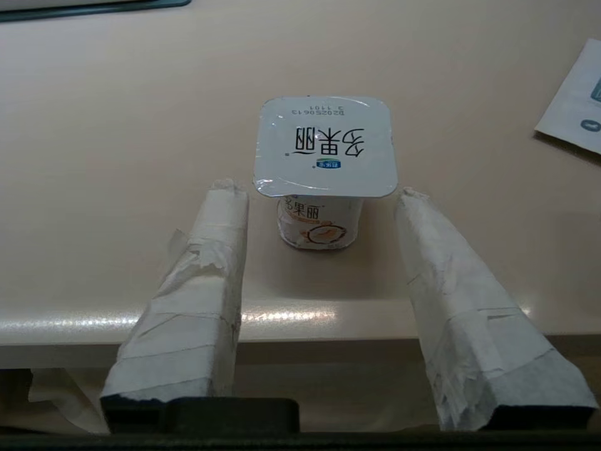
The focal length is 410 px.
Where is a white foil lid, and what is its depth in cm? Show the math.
Position in the image: (323, 149)
Endpoints: (257, 146), (393, 147)
Size in pixels = √((393 − 257)² + (147 − 146)²) = 136 px
Real size ≈ 6.3 cm
Distance from the camera = focal length × real size ÷ size in pixels = 410 × 6.3 ÷ 136 = 19.0 cm
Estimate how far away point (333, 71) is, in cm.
31.7
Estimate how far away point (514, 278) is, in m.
0.218
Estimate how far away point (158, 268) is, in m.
0.227
